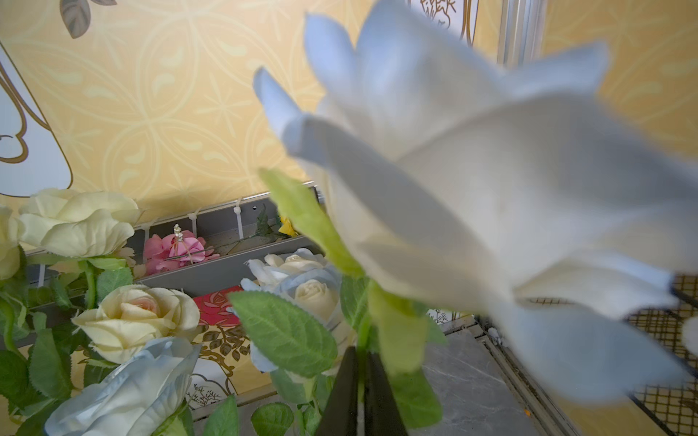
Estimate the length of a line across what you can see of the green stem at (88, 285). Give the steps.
Real size ≈ 4.1 cm
Opposite edges: (85, 260), (92, 308)
Size in the image = √((92 − 85)² + (308 − 260)²) = 49 px
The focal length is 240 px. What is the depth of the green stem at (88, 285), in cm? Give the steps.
Depth = focal length × real size ÷ size in the image = 240 × 4.1 ÷ 49 = 20.1 cm
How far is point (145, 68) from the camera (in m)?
0.295
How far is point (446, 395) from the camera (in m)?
0.488
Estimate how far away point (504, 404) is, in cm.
46.1
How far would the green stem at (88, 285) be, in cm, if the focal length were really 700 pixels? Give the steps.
Depth = focal length × real size ÷ size in the image = 700 × 4.1 ÷ 49 = 58.6 cm
